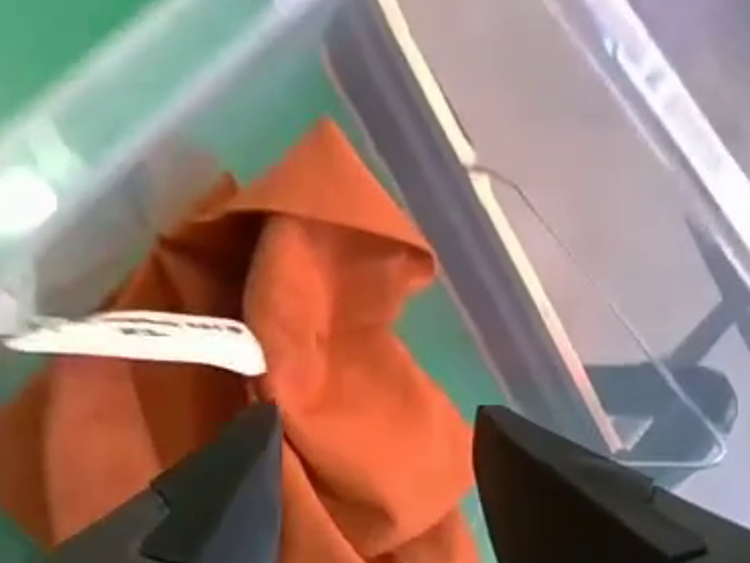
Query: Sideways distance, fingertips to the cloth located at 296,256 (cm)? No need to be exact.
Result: Left: 2 centimetres.
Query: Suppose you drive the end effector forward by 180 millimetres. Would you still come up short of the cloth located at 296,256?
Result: No.
